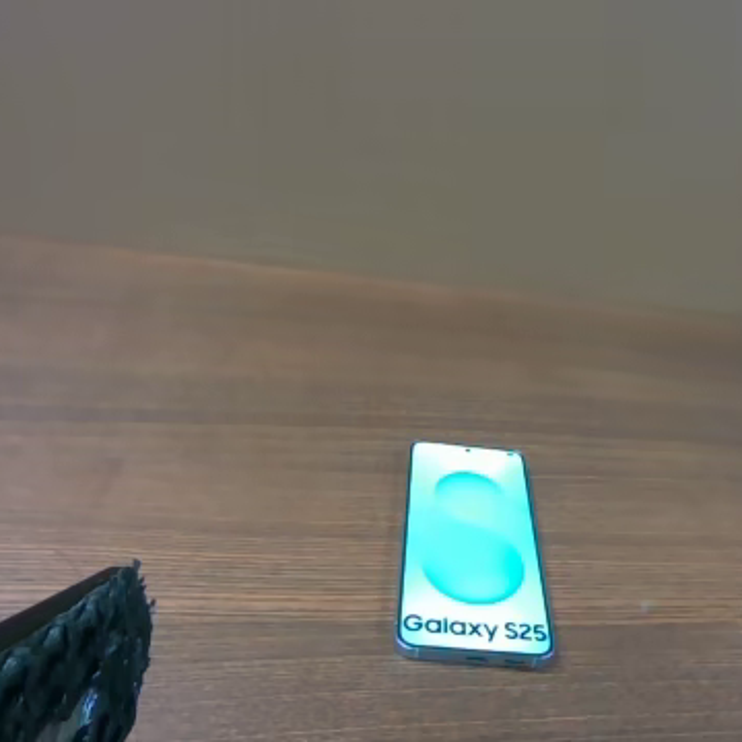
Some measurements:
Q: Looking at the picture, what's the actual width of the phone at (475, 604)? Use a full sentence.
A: The phone at (475, 604) has a width of 6.9 centimetres.
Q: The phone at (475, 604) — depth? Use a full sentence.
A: Looking through the camera, the phone at (475, 604) is about 30.8 centimetres away.
